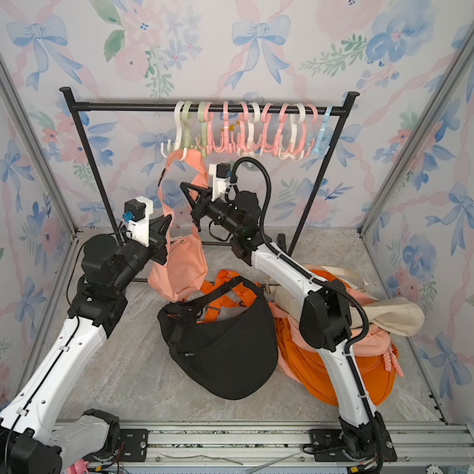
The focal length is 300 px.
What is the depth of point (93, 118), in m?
0.929
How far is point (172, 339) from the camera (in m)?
0.777
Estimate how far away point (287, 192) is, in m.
1.148
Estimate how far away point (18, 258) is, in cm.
91.0
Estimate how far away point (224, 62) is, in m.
0.822
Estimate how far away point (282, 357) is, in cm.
84.3
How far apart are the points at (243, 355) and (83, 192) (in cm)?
80.7
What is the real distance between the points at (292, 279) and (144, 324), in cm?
52.2
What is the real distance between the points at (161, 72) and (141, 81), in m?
0.061
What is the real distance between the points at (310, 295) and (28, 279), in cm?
84.7
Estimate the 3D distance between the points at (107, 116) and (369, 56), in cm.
74.5
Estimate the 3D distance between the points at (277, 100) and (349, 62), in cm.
20.1
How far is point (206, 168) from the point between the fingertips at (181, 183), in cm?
9.4
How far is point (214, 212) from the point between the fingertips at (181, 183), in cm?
12.4
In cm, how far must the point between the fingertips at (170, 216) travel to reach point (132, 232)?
12.8
